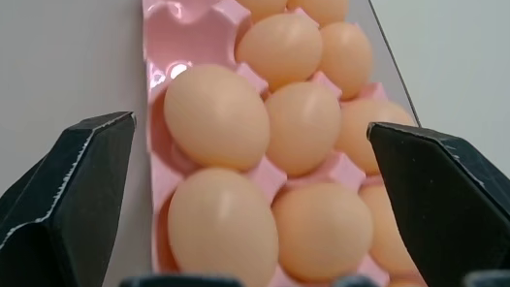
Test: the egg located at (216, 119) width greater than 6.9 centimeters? No
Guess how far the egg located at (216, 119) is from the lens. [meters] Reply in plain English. The distance between the lens and the egg located at (216, 119) is 0.150 meters.
